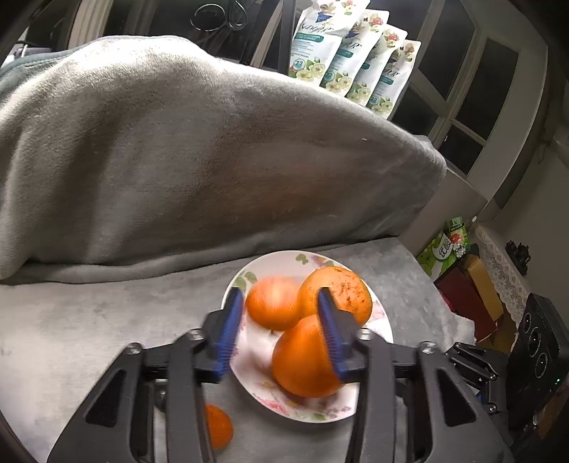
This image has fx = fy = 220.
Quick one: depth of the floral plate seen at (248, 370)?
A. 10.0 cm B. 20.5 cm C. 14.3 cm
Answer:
C
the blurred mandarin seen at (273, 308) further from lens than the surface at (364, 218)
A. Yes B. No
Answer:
B
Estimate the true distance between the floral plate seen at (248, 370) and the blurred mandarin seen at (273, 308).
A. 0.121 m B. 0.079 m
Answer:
B
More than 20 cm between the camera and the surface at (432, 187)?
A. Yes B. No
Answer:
A
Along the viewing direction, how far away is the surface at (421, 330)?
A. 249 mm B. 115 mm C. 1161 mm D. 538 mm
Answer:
A
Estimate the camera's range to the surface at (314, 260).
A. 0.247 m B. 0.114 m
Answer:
A
